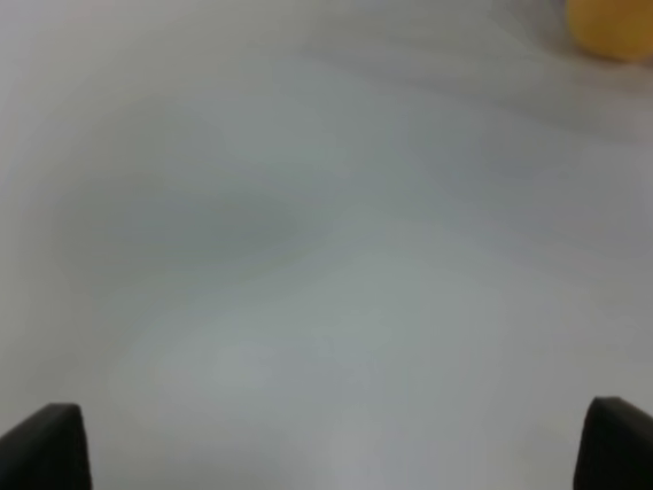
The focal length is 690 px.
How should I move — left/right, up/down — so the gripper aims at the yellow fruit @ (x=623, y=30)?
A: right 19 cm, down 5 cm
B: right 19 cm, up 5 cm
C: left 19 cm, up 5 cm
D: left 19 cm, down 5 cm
B: right 19 cm, up 5 cm
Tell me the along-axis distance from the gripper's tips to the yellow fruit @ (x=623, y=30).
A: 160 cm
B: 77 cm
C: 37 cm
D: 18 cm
C: 37 cm
